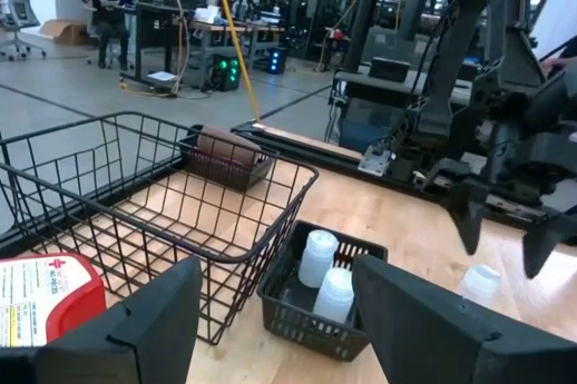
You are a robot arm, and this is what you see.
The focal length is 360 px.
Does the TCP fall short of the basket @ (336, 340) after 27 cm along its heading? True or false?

False

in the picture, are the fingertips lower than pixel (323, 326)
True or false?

False.

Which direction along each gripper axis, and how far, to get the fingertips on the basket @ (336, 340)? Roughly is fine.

Shift 7 cm to the right, 17 cm down and 16 cm forward.

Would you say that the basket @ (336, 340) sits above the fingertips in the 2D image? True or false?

False.

